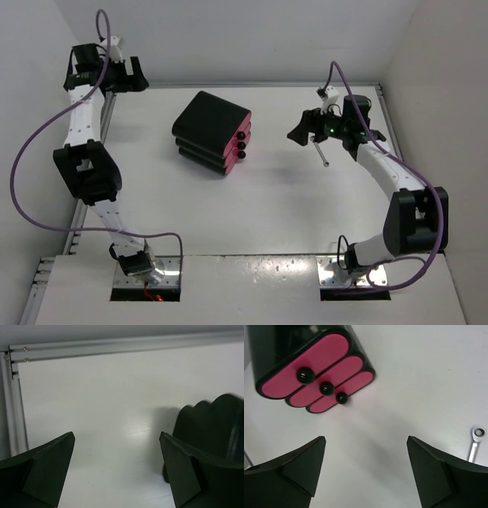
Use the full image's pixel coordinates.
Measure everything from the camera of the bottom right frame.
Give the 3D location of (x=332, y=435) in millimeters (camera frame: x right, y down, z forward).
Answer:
(-94, 43, 385)

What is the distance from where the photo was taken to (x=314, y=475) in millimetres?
119

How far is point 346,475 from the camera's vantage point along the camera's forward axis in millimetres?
344

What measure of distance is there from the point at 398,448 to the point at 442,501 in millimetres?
235

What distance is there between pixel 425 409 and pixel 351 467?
20.8cm

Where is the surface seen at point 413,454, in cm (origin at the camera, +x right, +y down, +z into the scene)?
(3.9, 3.1, 12.9)

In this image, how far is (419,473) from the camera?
4.61 inches

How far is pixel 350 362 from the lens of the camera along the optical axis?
0.923 ft

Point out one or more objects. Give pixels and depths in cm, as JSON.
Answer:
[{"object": "drawers", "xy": [320, 374], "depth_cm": 27.4}, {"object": "cabinet", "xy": [278, 348], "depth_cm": 24.4}]

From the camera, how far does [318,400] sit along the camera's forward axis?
0.34 metres

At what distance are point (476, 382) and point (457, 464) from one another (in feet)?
0.93

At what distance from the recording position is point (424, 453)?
104 millimetres

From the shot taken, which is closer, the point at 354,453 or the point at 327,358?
the point at 327,358

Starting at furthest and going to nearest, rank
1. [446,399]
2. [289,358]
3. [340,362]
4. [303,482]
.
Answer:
[446,399], [340,362], [289,358], [303,482]

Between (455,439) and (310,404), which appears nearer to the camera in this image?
(455,439)

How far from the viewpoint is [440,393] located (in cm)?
30.7

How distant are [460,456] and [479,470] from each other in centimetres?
24.2

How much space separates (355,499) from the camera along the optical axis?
0.32 metres
